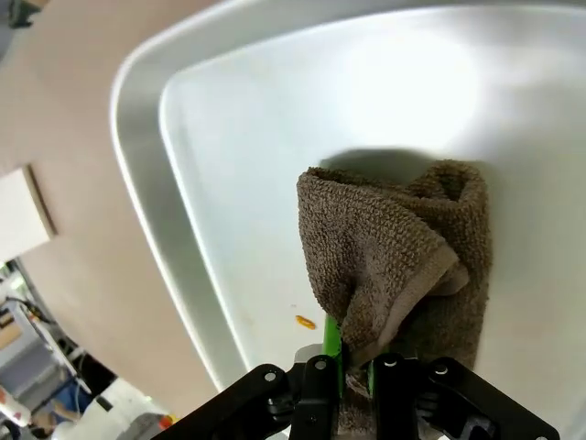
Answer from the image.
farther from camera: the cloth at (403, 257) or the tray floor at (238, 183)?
the tray floor
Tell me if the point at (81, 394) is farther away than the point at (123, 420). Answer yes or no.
yes
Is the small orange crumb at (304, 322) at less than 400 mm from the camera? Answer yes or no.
yes
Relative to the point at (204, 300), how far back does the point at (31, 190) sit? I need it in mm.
116 mm
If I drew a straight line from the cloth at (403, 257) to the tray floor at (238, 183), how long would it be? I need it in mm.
97 mm
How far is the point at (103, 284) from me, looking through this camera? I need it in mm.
341 mm
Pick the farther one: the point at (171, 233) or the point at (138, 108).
the point at (171, 233)
